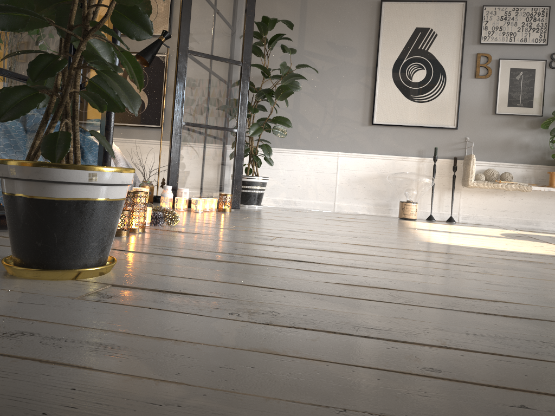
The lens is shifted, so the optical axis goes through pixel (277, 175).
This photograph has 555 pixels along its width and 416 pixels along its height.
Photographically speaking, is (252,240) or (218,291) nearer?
(218,291)

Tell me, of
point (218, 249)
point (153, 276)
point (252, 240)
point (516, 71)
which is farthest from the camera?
point (516, 71)

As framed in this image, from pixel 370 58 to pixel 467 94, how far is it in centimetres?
99

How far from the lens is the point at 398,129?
471 cm

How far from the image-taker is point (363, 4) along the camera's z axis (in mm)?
4787

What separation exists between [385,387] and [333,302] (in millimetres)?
489

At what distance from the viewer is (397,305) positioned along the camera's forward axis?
122cm

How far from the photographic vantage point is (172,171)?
3.65m

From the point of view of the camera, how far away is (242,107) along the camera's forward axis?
156 inches

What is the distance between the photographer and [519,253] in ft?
8.23

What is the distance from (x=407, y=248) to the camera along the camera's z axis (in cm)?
232

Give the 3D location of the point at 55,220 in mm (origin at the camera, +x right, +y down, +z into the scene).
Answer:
(-554, 112, 1194)

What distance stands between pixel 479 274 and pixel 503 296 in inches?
14.2

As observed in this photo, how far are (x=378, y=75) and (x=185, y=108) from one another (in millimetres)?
2044

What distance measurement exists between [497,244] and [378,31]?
2.65 metres

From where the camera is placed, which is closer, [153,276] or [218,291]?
[218,291]

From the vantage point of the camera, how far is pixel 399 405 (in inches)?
25.9

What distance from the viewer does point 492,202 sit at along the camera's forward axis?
454 centimetres

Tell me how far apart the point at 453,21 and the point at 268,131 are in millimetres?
2067

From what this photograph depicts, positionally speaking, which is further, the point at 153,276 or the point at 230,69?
the point at 230,69

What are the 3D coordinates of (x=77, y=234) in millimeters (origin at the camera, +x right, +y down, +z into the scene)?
(-511, 151, 1224)

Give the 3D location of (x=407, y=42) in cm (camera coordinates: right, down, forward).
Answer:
(127, -130, 468)

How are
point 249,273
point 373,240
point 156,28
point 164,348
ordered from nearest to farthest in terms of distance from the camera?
point 164,348 → point 249,273 → point 373,240 → point 156,28
